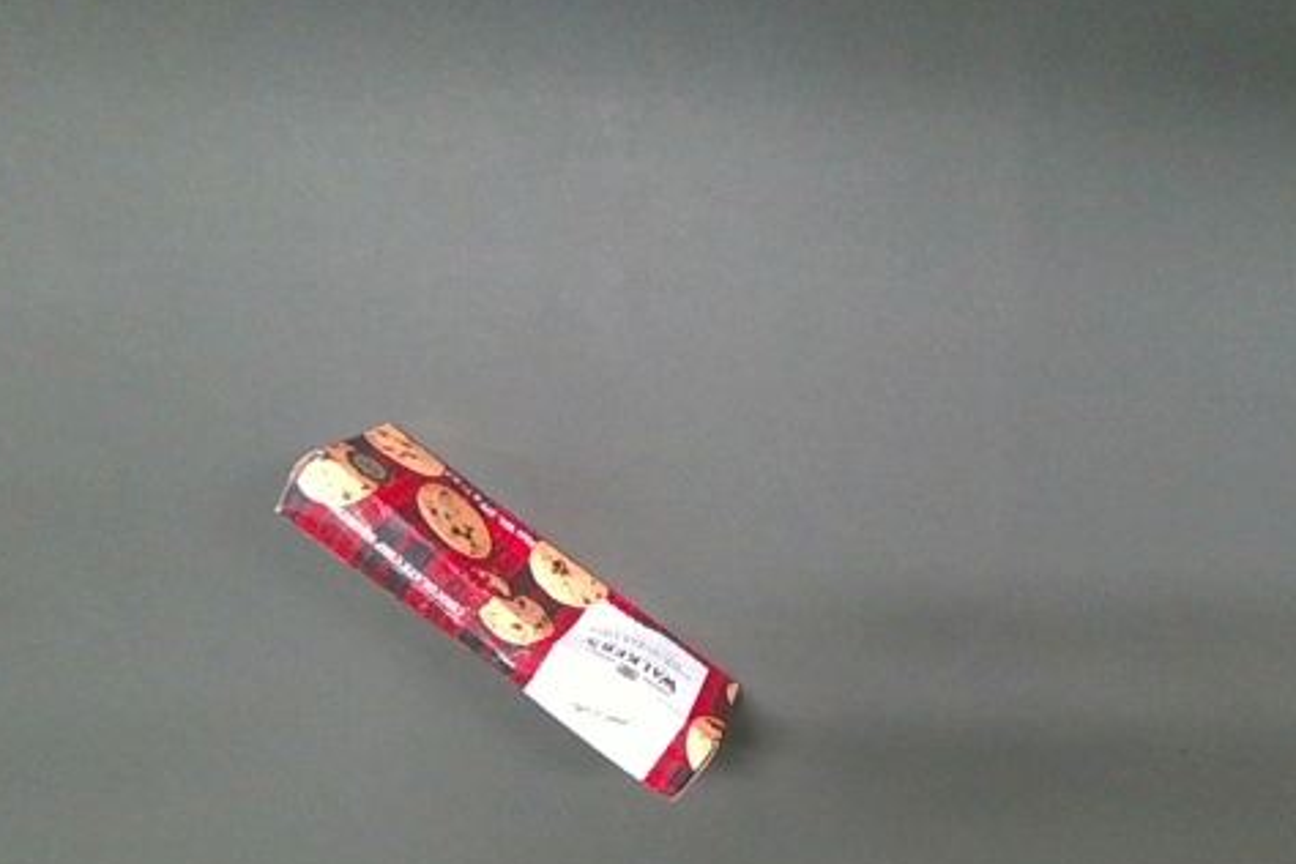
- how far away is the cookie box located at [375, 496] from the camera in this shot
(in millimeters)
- Estimated at 479 millimeters.
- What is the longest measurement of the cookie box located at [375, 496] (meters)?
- Approximately 0.237 meters.
